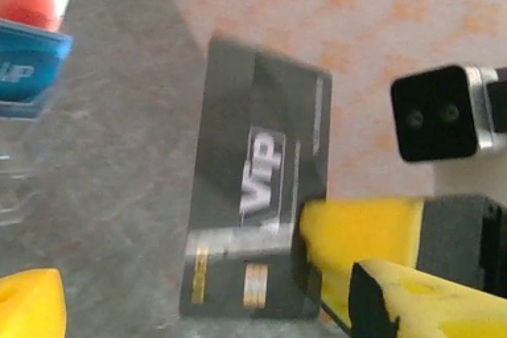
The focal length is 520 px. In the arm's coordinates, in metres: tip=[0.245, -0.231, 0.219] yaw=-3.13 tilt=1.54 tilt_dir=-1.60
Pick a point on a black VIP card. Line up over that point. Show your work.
Black VIP card: pixel (262, 145)
Spot straight below the gripper: below the picture
Gap right in the picture: about 0.025 m
Gap up in the picture: about 0.074 m
Picture right, in the arm's axes = (cos(yaw), sin(yaw)) = (cos(-3.13), sin(-3.13)) = (-1.000, -0.012)
Picture up, in the arm's axes = (-sin(yaw), cos(yaw)) = (0.012, -1.000)
Move = gap right * picture right + gap up * picture up = 0.025 * (-1.000, -0.012) + 0.074 * (0.012, -1.000) = (-0.024, -0.074) m
Goal = tip + move = (0.245, -0.231) + (-0.024, -0.074) = (0.221, -0.305) m
Distance to move = sqrt((-0.024)^2 + (-0.074)^2) = 0.078 m
Lined up already (within 0.02 m)? 0.078 >= 0.02, so no
